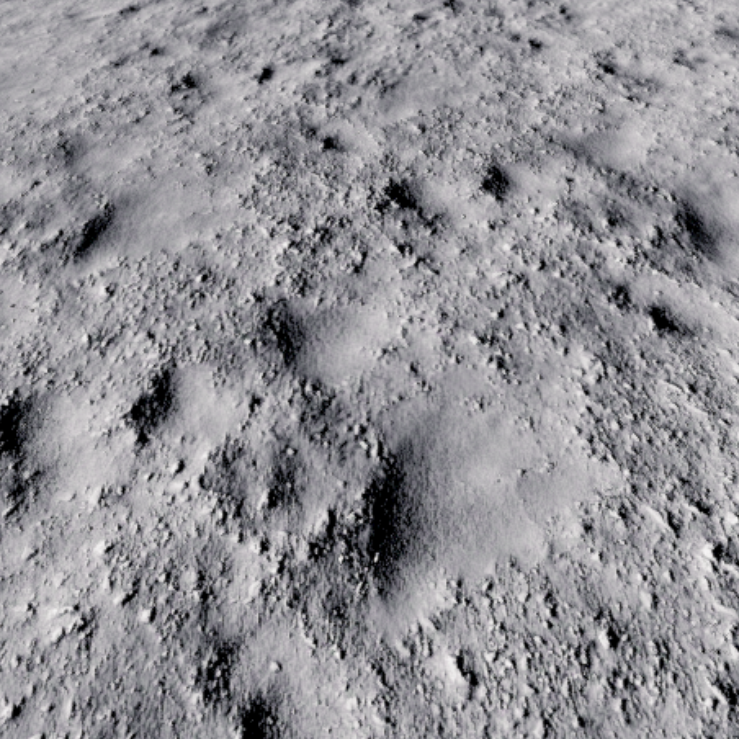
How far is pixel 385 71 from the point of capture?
24.8 ft

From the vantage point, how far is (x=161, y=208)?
5456mm

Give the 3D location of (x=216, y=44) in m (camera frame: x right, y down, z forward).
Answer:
(-2.44, -5.15, 8.31)

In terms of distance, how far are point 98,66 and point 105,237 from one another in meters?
4.45

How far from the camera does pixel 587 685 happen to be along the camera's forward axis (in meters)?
2.78

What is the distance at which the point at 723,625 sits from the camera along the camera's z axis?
2.97 meters

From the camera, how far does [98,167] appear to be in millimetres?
5961

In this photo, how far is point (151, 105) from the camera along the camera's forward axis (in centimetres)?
696

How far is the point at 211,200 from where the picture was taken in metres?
5.56

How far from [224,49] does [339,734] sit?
9.06 m

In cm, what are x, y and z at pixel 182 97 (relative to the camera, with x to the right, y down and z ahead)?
(-257, -371, 712)

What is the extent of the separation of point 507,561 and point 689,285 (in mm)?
3036

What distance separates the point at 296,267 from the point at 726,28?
25.8 ft

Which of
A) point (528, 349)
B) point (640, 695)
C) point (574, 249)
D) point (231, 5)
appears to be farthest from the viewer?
point (231, 5)

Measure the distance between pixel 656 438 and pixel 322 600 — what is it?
8.27 feet

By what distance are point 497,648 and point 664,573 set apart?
112cm

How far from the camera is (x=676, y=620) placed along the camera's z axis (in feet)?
9.80

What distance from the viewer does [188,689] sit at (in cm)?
277

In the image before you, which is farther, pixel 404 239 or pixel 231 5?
pixel 231 5

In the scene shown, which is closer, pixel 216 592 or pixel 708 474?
pixel 216 592

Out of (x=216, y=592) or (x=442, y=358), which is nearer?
(x=216, y=592)

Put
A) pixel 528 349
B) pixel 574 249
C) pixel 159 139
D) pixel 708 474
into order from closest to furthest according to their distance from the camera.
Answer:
pixel 708 474
pixel 528 349
pixel 574 249
pixel 159 139

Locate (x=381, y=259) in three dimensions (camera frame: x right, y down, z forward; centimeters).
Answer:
(11, -103, 490)
